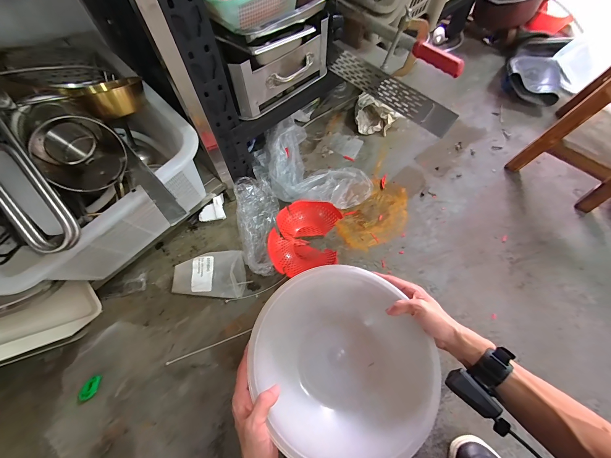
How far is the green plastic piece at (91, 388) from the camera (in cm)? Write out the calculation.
Edge pixels: (101, 375), (78, 401)
Real span ~ 7.2 cm
Span in pixels = sqrt((101 - 78)**2 + (401 - 375)**2) = 35 px
Focal length ~ 260 px
Depth = focal length * real span / span in pixels = 260 * 7.2 / 35 = 53.5 cm
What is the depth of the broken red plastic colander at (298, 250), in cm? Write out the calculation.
Edge pixels: (295, 201), (295, 276)
Real span ~ 19.2 cm
Span in pixels = 276 - 201 = 75 px
Depth = focal length * real span / span in pixels = 260 * 19.2 / 75 = 66.6 cm
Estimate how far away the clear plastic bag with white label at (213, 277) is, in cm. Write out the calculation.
Edge pixels: (173, 275), (246, 275)
Real span ~ 18.0 cm
Span in pixels = 246 - 173 = 73 px
Depth = focal length * real span / span in pixels = 260 * 18.0 / 73 = 64.1 cm
